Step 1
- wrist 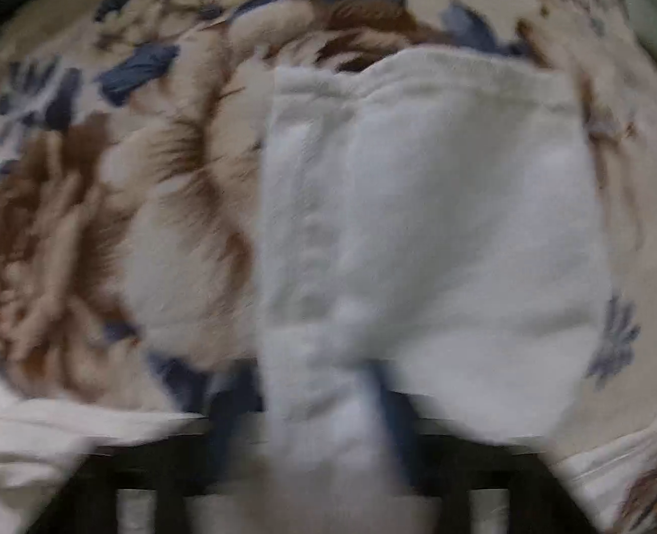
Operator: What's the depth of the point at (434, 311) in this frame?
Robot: 90 millimeters
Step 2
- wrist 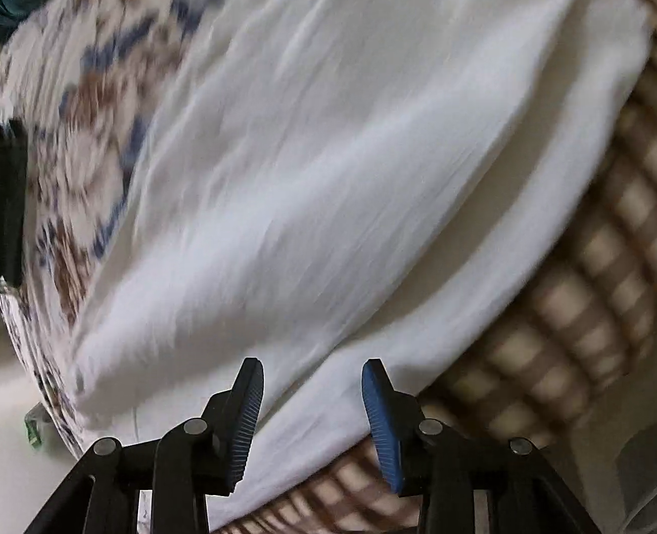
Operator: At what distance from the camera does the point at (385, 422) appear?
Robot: 81 millimeters
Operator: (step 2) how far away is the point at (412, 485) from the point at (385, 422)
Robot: 23 millimeters
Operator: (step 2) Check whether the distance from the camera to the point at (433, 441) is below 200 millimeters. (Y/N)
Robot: Y
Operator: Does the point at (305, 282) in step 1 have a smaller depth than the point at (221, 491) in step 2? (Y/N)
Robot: N
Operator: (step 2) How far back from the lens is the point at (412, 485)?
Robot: 59 millimeters
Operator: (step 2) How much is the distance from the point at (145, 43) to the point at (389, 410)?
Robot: 286 millimeters
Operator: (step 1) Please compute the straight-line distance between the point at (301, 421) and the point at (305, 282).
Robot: 42 millimeters
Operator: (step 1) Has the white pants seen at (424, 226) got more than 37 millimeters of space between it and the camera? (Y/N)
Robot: Y
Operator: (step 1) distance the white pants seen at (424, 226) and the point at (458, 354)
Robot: 41 millimeters
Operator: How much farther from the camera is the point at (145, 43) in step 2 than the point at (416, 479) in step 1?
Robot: 102 millimeters
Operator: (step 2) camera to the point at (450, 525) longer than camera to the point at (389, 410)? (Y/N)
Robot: N
